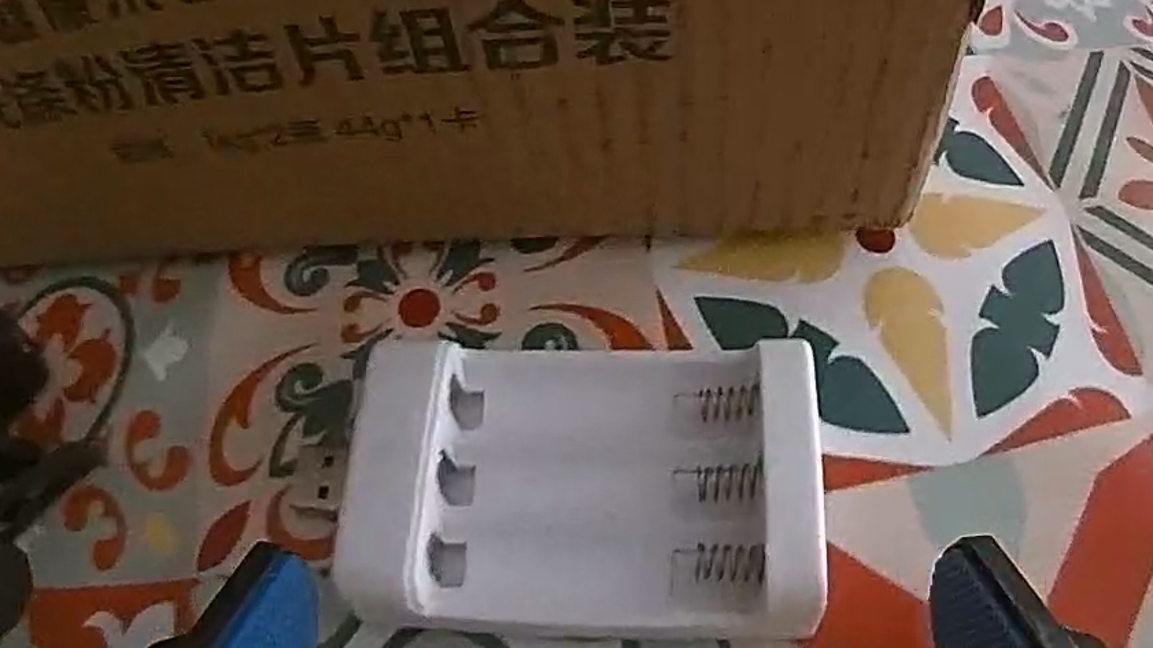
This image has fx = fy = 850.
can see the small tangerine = No
